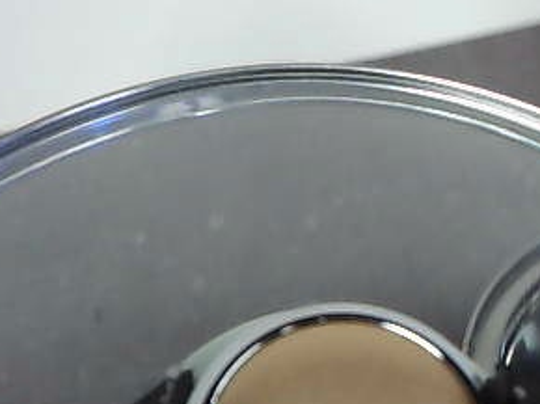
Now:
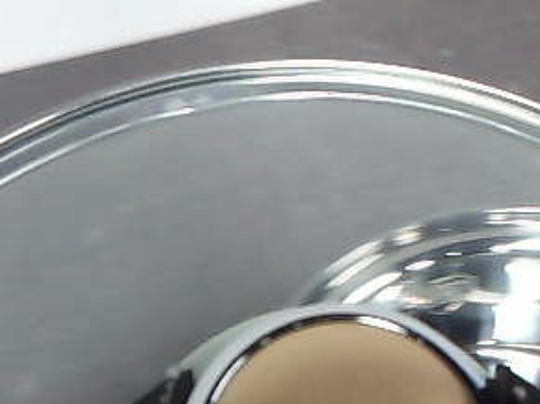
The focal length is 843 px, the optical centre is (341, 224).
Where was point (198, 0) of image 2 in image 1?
[404, 27]
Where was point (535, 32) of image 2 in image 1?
out of view
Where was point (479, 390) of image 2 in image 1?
on the gripper
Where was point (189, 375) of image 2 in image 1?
on the gripper
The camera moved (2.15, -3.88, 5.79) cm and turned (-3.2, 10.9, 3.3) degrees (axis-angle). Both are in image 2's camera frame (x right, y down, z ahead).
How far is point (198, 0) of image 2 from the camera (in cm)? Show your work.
Match in image 1: (404, 27)
Lens distortion: small
Without the rotation = (404, 27) rotated by (3.2, -10.9, -3.3) degrees = (230, -23)
Shift in x = 230 − 198 = 32 px
Pixels from centre = 230 − 341 = -111 px
Depth = (focal length × move right − pixels from centre × move ahead) / shift = (843 × 2.15 − (-111) × 5.79) / 32 = (1812.45 − (-642.69)) / 32 = 2455.14 / 32 = 76.7 cm
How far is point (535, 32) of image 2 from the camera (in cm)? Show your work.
Match in image 1: out of view, so can't triangulate
Depth ≈ 77.3 cm
